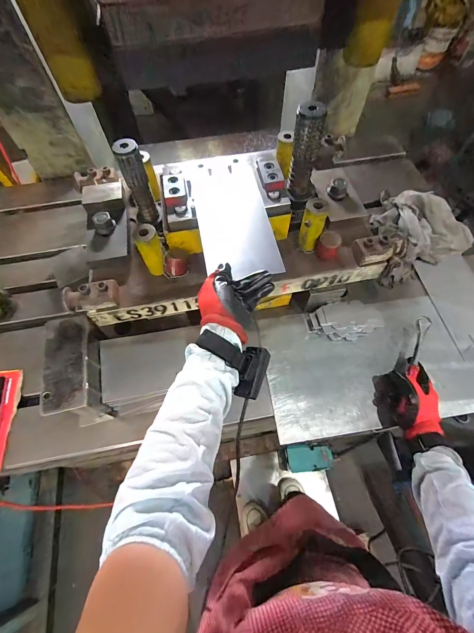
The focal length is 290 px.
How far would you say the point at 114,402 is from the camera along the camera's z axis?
1.788 ft

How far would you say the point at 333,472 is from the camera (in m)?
1.334

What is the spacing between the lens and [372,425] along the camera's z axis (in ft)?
1.802

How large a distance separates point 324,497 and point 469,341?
0.923 m

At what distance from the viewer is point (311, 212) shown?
0.500 metres

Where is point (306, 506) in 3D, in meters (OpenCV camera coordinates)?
(0.176, 0.476, 0.726)

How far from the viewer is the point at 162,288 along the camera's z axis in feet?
1.763

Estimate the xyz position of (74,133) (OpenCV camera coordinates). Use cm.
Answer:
(-45.5, -51.1, 80.9)

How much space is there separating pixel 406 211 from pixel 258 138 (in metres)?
0.851

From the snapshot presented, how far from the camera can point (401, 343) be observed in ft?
2.046

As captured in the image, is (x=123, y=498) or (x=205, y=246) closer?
(x=123, y=498)

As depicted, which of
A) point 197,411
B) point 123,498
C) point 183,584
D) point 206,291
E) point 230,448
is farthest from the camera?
point 230,448

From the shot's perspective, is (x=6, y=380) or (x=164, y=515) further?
(x=6, y=380)

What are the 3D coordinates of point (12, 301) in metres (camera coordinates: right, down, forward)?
(-0.540, -0.037, 0.696)

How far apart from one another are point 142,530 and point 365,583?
1.080ft

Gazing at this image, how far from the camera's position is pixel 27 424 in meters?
0.603

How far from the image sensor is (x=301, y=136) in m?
0.478

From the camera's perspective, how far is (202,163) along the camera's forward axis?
578 millimetres

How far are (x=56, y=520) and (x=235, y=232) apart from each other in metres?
1.515

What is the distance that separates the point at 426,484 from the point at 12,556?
1.424m

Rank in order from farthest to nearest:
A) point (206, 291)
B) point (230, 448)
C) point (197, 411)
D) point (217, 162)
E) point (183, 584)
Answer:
point (230, 448)
point (217, 162)
point (206, 291)
point (197, 411)
point (183, 584)

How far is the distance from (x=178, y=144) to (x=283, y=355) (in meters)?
1.151

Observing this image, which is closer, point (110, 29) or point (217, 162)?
point (110, 29)
